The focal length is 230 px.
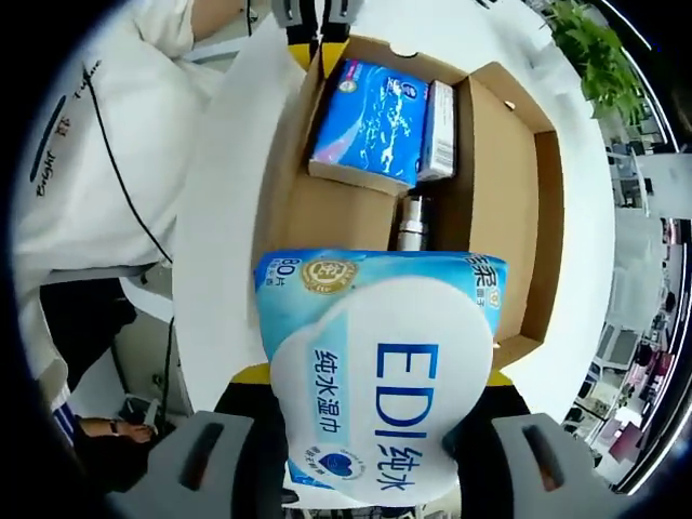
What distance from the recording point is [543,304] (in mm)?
218

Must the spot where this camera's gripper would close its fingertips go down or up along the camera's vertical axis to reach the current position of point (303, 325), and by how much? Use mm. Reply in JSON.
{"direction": "up", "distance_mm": 35}

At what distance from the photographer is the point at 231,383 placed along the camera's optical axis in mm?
71

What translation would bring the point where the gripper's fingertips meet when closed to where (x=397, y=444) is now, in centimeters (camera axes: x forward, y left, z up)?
(-6.7, 0.0, -0.8)

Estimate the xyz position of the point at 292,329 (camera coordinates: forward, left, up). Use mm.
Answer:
(71, 24, -22)

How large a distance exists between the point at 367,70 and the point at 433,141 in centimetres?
10.4

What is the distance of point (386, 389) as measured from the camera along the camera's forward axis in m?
0.061

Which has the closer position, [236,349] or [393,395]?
[393,395]

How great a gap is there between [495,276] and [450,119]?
197 millimetres

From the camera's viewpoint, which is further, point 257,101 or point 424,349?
point 257,101

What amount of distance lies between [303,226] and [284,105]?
6.22 inches

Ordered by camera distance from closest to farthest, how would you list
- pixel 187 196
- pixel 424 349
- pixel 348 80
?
pixel 424 349 → pixel 348 80 → pixel 187 196

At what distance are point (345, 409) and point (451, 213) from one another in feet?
0.617

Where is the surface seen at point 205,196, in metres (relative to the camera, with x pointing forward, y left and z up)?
(0.207, 0.181, 0.077)

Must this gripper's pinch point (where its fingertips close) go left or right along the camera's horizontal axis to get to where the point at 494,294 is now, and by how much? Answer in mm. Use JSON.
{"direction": "right", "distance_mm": 34}

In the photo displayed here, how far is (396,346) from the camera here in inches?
2.39

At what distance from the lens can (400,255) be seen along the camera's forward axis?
8.1cm

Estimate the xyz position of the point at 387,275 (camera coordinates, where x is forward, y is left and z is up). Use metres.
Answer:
(0.072, -0.008, -0.004)

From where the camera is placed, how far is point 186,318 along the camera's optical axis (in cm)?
21.1

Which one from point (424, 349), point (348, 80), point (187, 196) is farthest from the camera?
point (187, 196)

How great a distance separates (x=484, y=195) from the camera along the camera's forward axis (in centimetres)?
17.5

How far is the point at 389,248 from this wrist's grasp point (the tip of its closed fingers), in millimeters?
146

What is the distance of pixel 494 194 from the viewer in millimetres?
182

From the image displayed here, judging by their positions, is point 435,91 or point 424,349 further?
point 435,91

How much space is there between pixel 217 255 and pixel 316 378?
8.55 inches

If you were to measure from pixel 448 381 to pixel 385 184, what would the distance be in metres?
0.190

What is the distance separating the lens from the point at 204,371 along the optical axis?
0.220m
